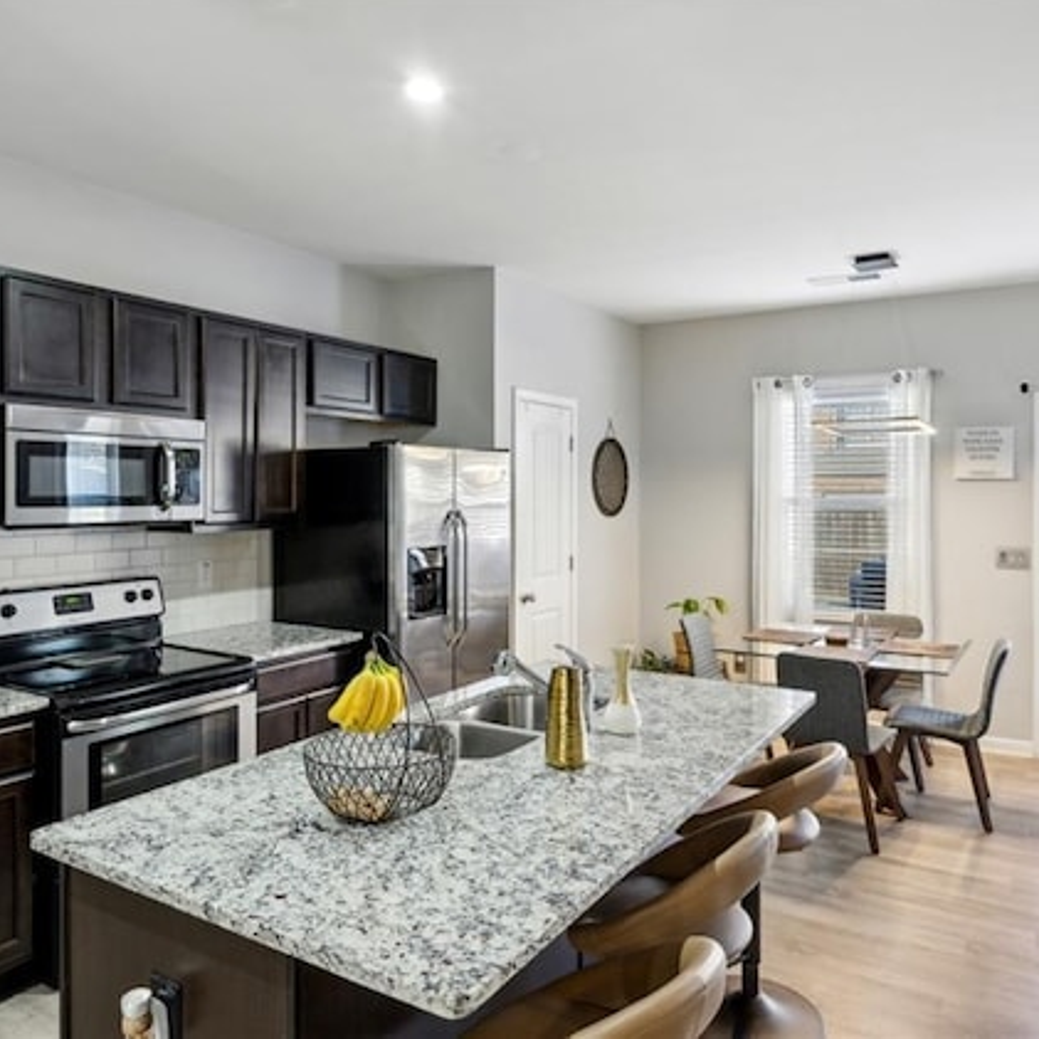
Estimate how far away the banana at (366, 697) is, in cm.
163.7
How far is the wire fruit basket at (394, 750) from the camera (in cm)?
165.8
